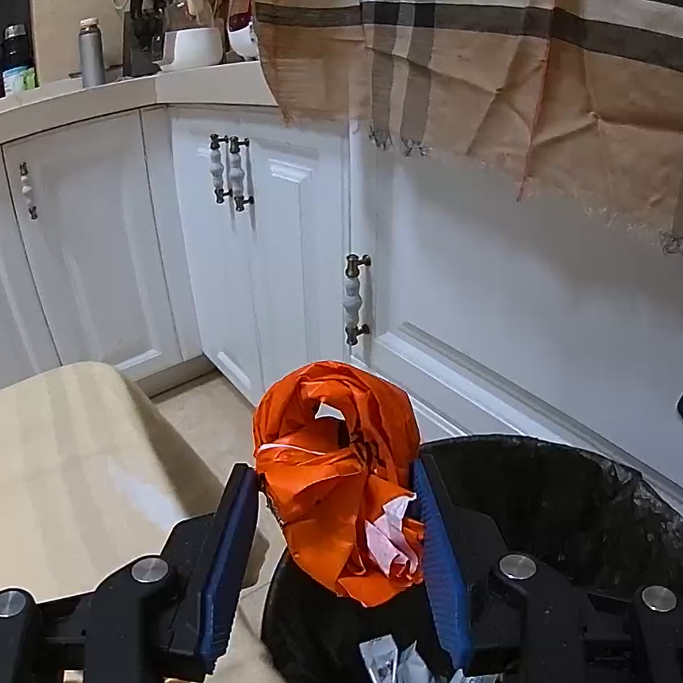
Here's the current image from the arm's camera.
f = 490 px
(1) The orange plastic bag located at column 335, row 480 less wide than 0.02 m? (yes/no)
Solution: No.
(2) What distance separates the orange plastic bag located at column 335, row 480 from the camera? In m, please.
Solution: Approx. 0.108 m.
